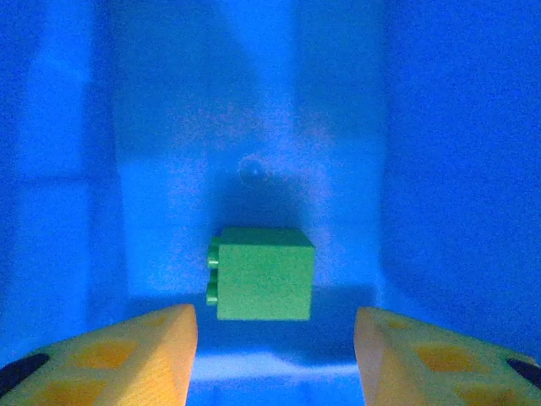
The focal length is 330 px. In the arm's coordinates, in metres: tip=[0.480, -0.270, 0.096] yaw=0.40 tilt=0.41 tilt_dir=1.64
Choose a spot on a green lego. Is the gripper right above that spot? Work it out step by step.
Green lego: pixel (262, 266)
Going straight down, the gripper lands at: (262, 282)
Gap right in the picture ≈ 0.000 m
Gap up in the picture ≈ 0.007 m
Picture right, in the arm's axes = (cos(yaw), sin(yaw)) = (cos(0.40), sin(0.40)) = (0.921, 0.389)
Picture up, in the arm's axes = (-sin(yaw), cos(yaw)) = (-0.389, 0.921)
Move = gap right × picture right + gap up × picture up = 0.000 × (0.921, 0.389) + 0.007 × (-0.389, 0.921) = (-0.003, 0.006) m
Target = tip + move = (0.480, -0.270) + (-0.003, 0.006) = (0.477, -0.264) m
Length of the move = √((-0.003)² + 0.006²) = 0.007 m
Lined up (within 0.02 m)? 0.007 < 0.02, so yes
